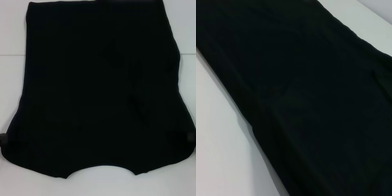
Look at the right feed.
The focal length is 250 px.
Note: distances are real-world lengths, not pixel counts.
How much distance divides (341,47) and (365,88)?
14.5 centimetres

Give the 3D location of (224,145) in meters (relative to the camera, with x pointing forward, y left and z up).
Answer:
(0.248, 0.069, -0.047)

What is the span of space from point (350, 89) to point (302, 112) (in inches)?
5.54

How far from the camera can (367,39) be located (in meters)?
0.74

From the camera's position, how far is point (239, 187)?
21.9 cm

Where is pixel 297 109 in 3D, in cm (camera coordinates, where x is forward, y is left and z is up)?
(33.5, -0.4, -1.5)

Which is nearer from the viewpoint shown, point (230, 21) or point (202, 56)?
point (202, 56)

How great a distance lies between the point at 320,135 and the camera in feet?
1.03

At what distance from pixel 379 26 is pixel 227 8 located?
61.9 centimetres

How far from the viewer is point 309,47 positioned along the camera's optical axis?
0.51m

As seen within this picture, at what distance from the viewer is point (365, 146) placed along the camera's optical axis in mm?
332

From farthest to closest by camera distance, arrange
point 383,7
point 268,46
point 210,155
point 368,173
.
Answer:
point 383,7 > point 268,46 > point 368,173 > point 210,155

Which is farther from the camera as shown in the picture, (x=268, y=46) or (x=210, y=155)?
(x=268, y=46)

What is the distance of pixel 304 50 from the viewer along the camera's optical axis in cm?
48.8

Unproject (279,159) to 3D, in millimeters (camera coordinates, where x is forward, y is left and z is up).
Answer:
(253, 14, -63)

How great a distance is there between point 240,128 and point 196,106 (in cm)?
5.4

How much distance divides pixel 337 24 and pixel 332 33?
6.6 centimetres

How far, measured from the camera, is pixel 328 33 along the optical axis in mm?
608

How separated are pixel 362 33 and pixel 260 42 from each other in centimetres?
43.0

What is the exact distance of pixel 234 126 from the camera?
0.892ft

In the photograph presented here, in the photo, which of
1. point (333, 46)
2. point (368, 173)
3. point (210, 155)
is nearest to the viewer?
point (210, 155)

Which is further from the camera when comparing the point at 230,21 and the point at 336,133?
the point at 230,21

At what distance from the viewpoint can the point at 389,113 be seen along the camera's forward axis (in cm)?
43.0
